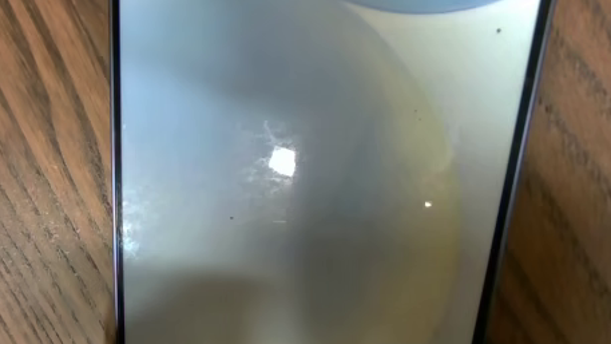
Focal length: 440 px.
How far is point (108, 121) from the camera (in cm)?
9.1
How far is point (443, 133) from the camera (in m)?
0.082
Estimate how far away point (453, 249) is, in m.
0.088
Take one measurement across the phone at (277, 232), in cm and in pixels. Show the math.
True span ≈ 8.0 cm
Edges: (114, 232), (503, 232)
Apparent span = 503 − 114 = 389 px
